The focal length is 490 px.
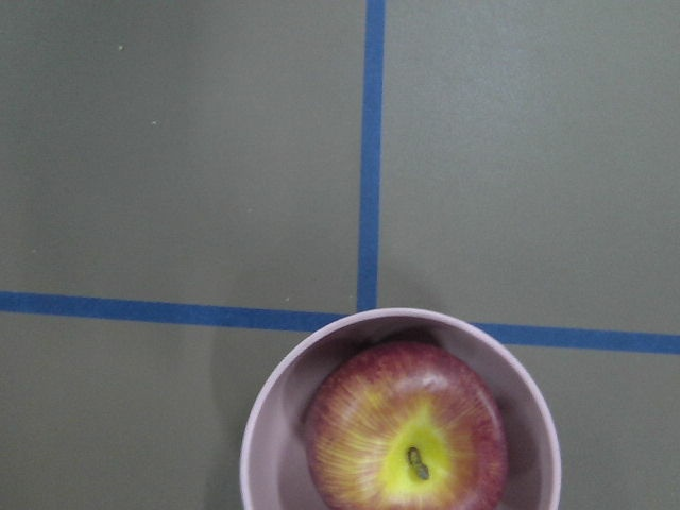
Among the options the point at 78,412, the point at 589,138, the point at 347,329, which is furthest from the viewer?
the point at 589,138

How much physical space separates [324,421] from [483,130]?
163 millimetres

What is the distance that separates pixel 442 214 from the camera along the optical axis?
248 millimetres

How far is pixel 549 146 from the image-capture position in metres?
0.253

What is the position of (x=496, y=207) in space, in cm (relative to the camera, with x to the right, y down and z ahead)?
(7.9, -2.5, 24.9)

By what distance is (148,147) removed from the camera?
0.247m

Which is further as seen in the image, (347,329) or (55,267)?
(55,267)

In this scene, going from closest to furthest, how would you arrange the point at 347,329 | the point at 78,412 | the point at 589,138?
the point at 347,329
the point at 78,412
the point at 589,138

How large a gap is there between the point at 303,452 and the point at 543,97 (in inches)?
8.31

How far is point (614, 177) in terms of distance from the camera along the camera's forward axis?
0.253 m

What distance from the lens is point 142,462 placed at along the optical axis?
23.2cm

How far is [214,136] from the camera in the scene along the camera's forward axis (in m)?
0.248

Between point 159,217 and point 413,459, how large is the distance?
6.38 inches

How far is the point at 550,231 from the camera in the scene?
24.9cm

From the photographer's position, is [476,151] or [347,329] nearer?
[347,329]

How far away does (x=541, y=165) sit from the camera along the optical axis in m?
0.252

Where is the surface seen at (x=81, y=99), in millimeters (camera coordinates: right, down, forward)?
(-131, -80, 248)

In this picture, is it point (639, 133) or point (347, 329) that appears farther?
point (639, 133)

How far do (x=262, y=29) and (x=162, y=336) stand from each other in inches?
6.43

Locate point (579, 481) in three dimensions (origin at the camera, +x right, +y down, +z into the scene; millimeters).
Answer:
(115, 108, 237)

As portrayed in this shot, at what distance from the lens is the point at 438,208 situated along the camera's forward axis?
0.248 meters

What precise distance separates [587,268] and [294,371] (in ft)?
0.509

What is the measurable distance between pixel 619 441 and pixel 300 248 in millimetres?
183
